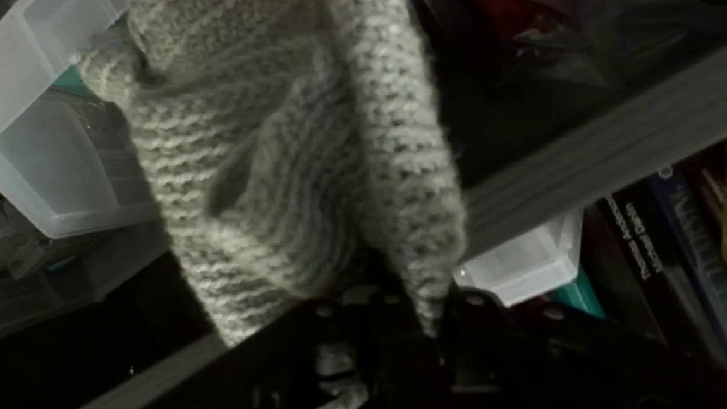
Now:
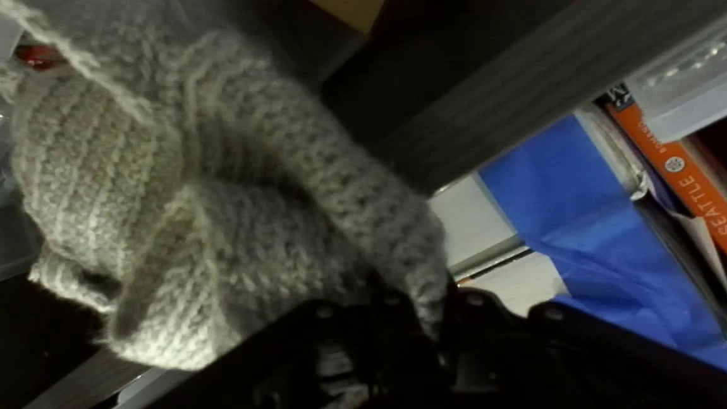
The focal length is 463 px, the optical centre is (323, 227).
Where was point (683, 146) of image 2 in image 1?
hidden
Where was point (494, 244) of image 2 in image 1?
hidden
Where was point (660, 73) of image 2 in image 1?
hidden
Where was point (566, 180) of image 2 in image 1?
hidden
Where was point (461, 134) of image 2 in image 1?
hidden
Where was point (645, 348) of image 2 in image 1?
on the gripper
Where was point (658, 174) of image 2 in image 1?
hidden
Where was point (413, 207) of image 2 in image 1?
moved
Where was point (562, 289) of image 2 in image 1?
out of view
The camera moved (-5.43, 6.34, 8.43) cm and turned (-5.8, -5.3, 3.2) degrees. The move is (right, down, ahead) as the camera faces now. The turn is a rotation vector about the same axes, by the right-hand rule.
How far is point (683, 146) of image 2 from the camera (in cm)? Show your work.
Match in image 1: hidden, so can't triangulate
Estimated depth ≈ 23.1 cm
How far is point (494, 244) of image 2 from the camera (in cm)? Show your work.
Match in image 1: hidden, so can't triangulate
Estimated depth ≈ 23.6 cm
